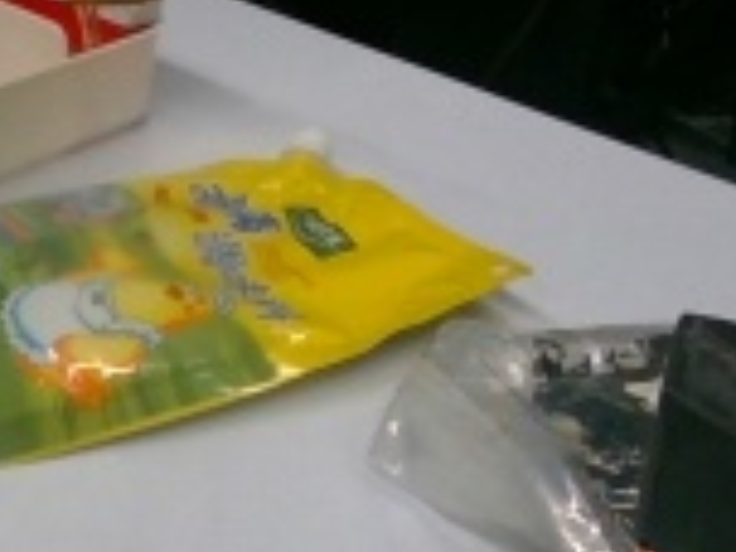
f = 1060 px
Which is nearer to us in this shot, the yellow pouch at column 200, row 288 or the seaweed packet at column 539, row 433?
seaweed packet

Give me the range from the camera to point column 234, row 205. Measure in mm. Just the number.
429

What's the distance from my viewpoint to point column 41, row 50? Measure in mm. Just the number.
454

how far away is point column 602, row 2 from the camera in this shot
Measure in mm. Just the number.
1654

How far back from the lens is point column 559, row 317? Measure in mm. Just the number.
411

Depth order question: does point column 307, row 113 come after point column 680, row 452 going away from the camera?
Yes.

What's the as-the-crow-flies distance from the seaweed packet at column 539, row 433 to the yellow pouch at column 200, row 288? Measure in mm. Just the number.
128

